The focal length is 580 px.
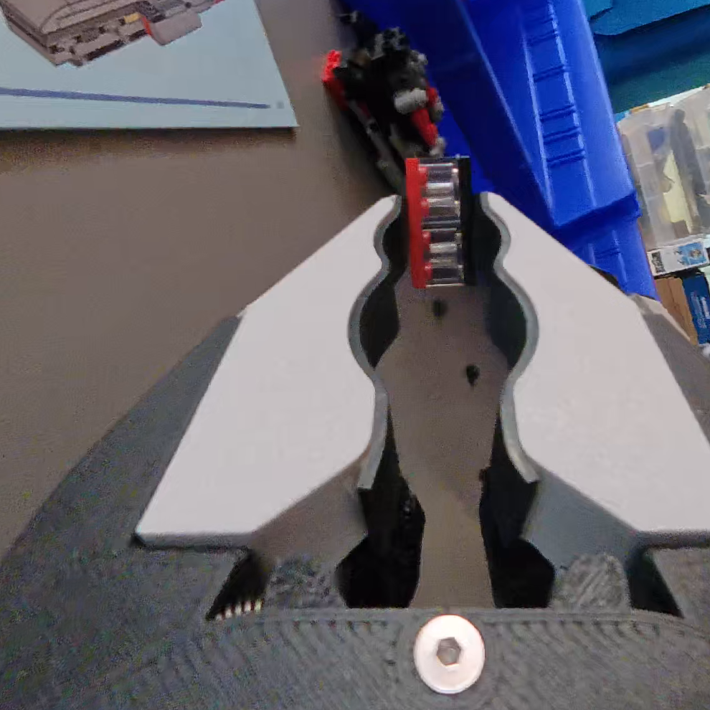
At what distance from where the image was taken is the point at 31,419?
4.03 inches

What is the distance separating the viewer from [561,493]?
68 mm

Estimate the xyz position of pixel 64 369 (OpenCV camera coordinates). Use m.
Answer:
(-0.047, 0.001, 0.108)

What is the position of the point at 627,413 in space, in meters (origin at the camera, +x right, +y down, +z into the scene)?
(0.037, 0.008, 0.075)

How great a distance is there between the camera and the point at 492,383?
0.328 meters

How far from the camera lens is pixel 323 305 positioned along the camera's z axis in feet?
0.327

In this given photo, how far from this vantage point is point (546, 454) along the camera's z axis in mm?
72

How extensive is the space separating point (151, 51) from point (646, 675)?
14.7 cm

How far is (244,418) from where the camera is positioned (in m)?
0.083

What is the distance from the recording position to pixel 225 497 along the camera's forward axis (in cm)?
7.4

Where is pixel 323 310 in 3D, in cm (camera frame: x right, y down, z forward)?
(-0.4, -0.8, 9.9)

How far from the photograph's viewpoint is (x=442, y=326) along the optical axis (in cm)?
27.5

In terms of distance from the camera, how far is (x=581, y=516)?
0.219 ft

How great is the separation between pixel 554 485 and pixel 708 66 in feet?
2.293
